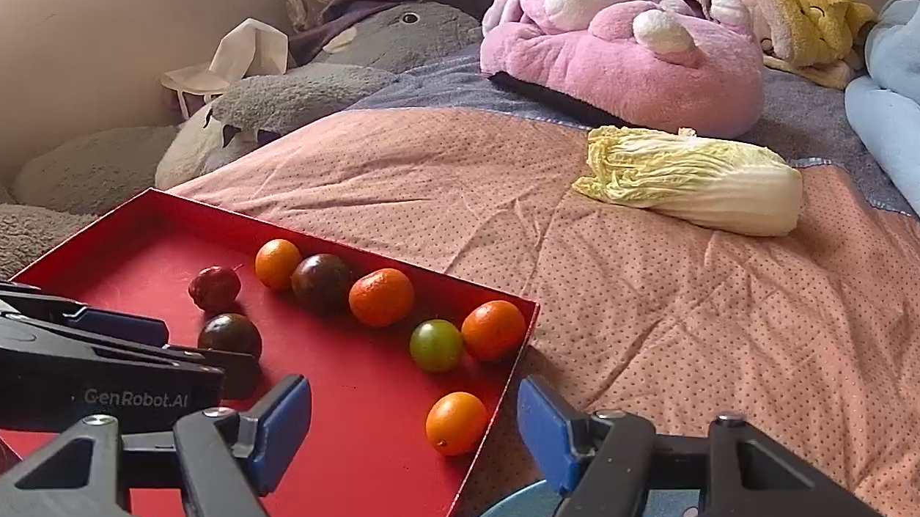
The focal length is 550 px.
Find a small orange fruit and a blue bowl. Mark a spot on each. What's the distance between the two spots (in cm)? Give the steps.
Small orange fruit: at (455, 423), depth: about 25.8 cm
Blue bowl: at (512, 515), depth: about 22.3 cm
Difference across the image: about 4.2 cm
Depth difference = 25.8 - 22.3 = 3.5 cm
Distance = sqrt(difference across the image^2 + depth difference^2) = sqrt(4.2^2 + 3.5^2) = 5.5 cm
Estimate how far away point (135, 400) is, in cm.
13.1
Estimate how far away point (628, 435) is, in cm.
8.6
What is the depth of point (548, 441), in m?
0.104
